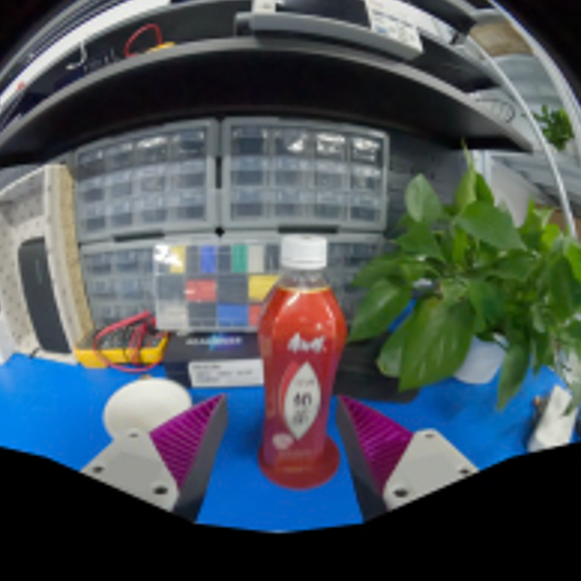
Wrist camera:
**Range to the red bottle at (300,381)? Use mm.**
172 millimeters

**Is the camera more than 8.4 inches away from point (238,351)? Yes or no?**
Yes

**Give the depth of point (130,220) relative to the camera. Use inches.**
14.4 inches

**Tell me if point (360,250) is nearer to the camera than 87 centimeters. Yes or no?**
Yes

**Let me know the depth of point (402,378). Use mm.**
234 millimeters

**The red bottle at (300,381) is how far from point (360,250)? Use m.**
0.329 meters

